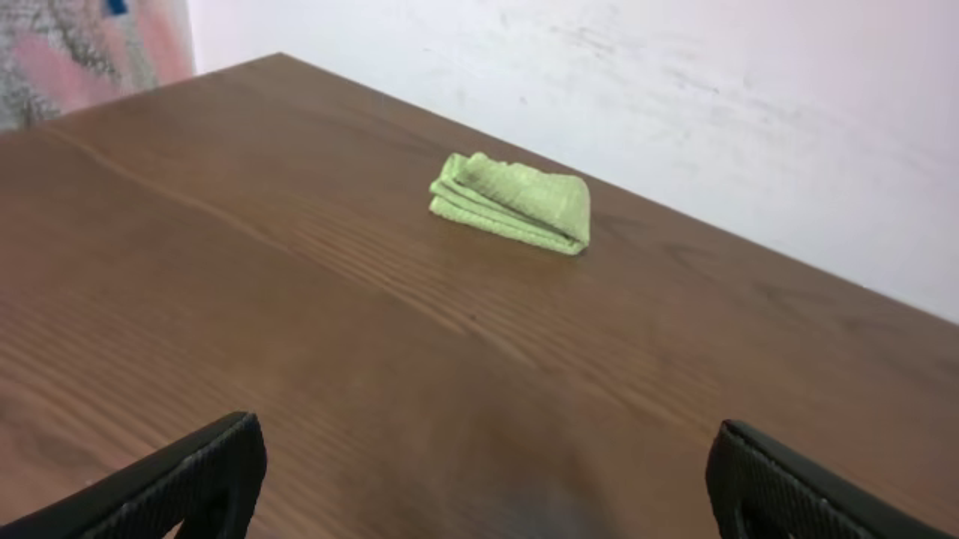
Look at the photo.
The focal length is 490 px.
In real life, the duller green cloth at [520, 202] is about 15.7 centimeters long.
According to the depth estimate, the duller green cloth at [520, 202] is 48.9 centimeters from the camera.
